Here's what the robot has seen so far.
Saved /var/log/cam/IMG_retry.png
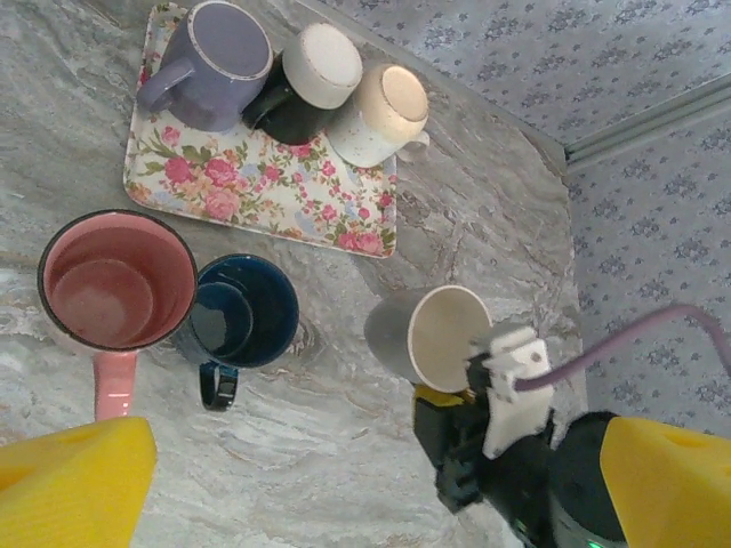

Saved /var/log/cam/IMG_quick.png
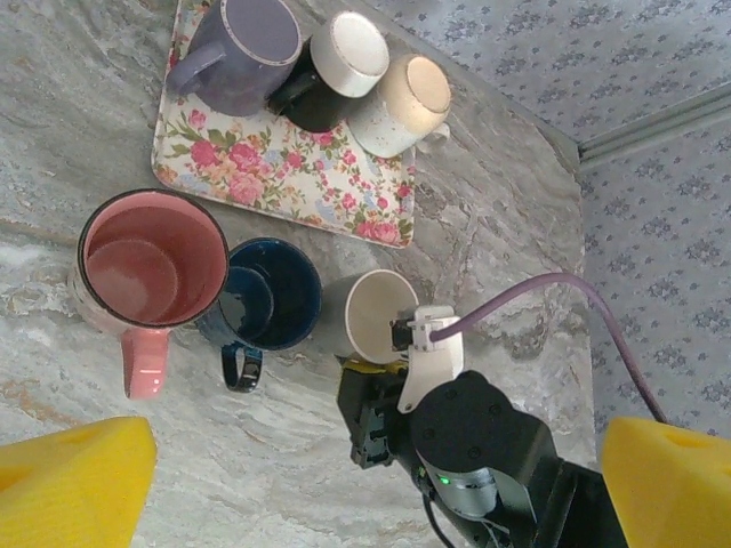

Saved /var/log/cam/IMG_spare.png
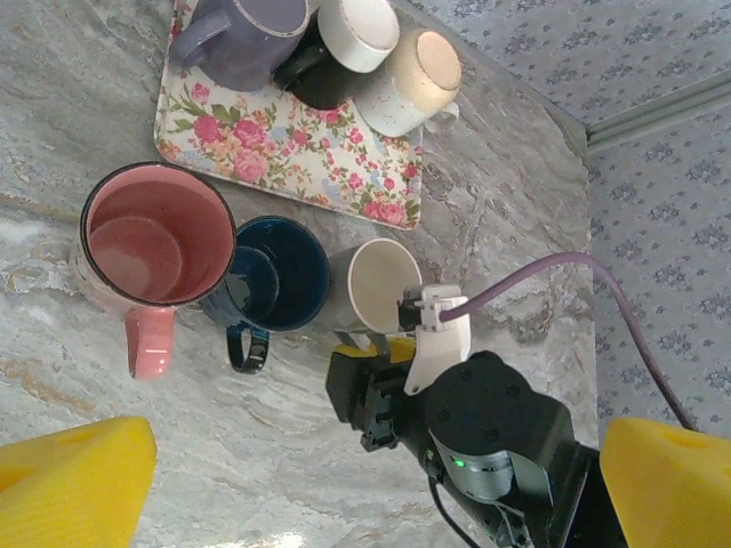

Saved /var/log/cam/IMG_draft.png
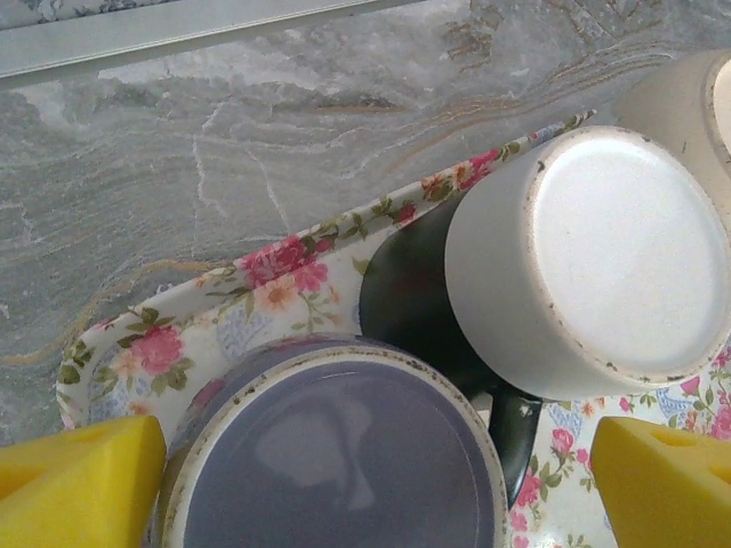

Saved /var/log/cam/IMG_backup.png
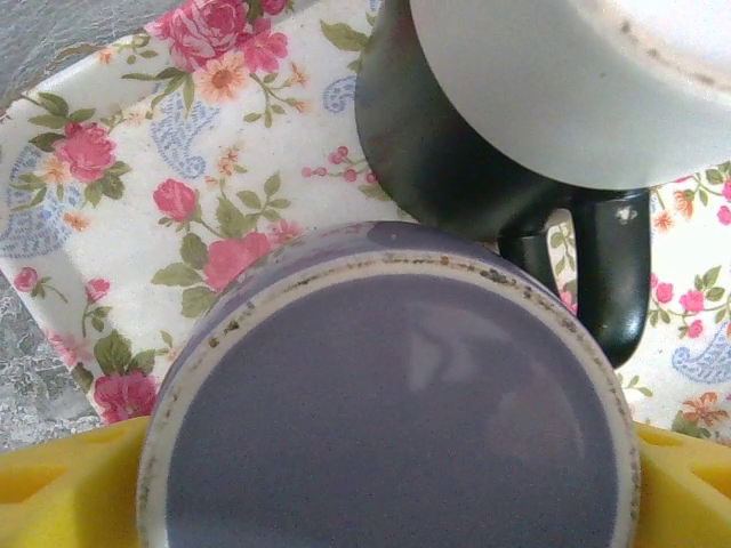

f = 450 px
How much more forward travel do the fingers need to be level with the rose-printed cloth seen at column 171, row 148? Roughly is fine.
8 cm

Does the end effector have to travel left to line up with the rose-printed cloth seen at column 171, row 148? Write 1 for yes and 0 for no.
1

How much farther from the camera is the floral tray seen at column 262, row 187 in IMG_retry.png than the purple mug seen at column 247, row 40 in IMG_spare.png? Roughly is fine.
10 cm

